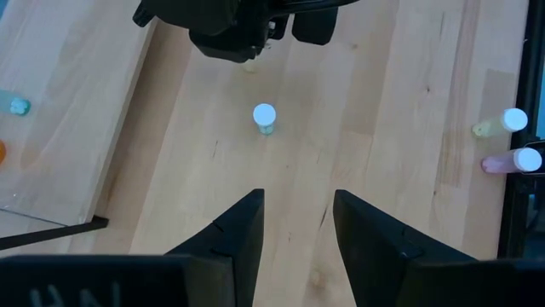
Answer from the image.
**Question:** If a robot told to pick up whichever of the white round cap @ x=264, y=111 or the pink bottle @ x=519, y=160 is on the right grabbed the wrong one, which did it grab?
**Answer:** the white round cap

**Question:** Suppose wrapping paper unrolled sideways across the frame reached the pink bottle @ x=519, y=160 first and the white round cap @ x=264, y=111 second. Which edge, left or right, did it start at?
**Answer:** right

